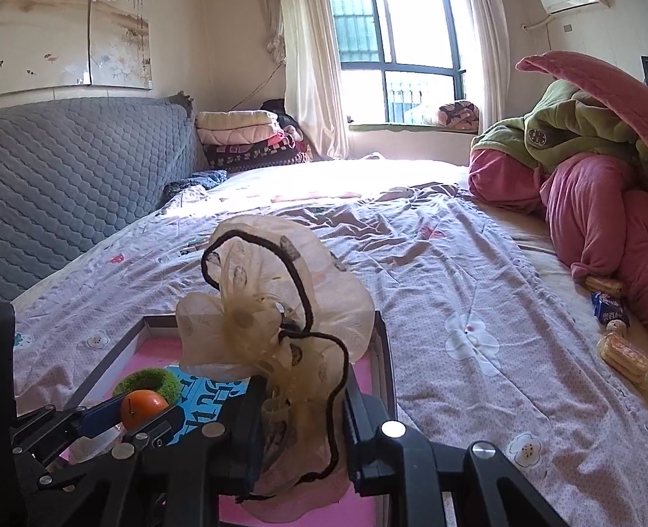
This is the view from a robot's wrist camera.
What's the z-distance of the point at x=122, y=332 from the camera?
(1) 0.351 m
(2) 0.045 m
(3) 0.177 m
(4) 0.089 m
1
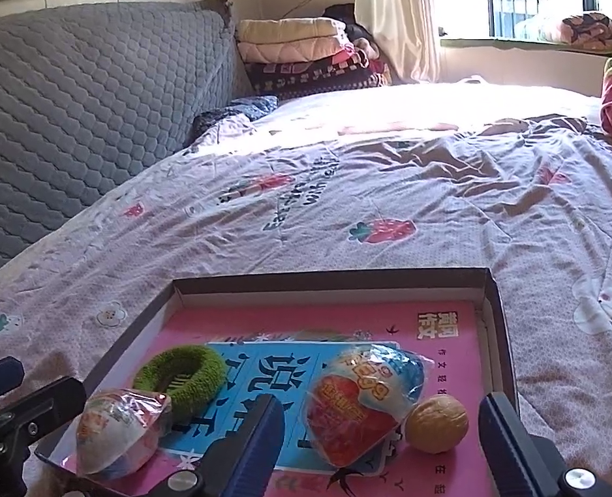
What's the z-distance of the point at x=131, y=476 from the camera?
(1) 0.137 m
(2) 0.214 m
2
